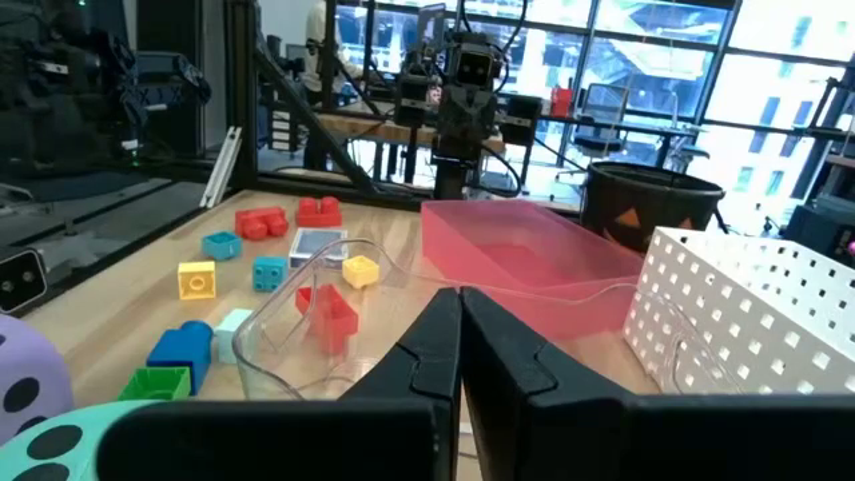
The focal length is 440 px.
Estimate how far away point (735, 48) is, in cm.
355.5
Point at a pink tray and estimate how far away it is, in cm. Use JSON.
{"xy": [497, 245], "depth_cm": 66.4}
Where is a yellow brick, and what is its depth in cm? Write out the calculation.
Position in the image: (197, 273)
Endpoints: (195, 262), (198, 298)
Size in pixels = sqrt((198 - 195)**2 + (298 - 262)**2) = 36 px
Physical size ~ 3.6 cm
Distance = focal length * physical size / size in pixels = 440 * 3.6 / 36 = 44.0 cm
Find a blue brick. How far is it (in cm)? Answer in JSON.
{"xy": [221, 245], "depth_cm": 49.9}
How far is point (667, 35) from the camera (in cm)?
358.9
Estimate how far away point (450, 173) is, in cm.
74.0
